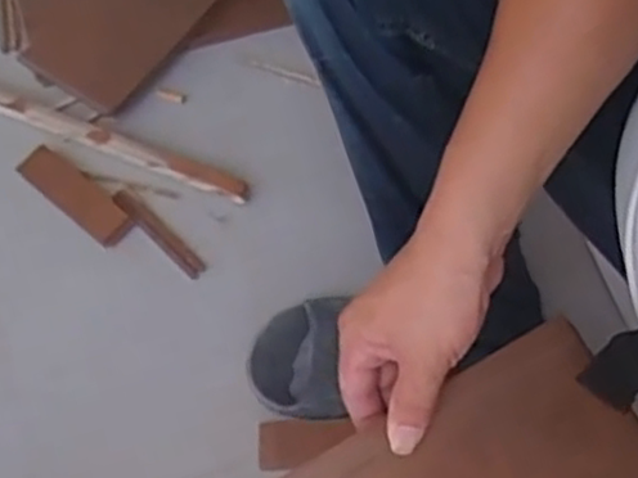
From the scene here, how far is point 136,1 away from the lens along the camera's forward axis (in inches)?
41.68

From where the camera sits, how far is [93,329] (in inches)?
33.83

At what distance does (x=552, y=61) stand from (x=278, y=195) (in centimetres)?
49.5

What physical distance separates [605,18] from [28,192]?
642 mm

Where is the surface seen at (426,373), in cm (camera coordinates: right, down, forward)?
(6.0, 7.5, 48.6)

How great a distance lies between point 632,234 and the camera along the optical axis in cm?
46.9

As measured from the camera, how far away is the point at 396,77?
561 millimetres

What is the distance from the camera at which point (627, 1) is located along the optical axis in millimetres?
439

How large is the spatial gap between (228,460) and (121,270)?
218 mm

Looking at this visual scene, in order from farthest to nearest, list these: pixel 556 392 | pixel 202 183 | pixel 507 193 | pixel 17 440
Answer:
pixel 202 183 > pixel 17 440 > pixel 556 392 > pixel 507 193

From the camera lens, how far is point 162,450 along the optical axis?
32.17 inches

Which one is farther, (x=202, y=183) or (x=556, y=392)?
(x=202, y=183)

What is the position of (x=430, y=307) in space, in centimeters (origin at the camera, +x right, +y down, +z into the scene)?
(6.0, 3.7, 47.1)

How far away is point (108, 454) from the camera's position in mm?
813

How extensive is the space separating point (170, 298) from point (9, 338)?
0.155 m

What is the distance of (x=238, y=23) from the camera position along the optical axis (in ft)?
3.249

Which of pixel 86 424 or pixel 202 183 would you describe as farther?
pixel 202 183

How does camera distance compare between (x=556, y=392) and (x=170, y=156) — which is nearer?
(x=556, y=392)

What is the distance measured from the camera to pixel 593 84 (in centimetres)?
46.3

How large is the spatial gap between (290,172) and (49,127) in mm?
257

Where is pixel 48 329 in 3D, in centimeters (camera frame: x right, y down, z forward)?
(-26.2, 8.8, 85.5)

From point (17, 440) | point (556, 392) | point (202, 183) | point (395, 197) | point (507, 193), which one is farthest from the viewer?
point (202, 183)

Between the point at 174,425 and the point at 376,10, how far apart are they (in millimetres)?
466
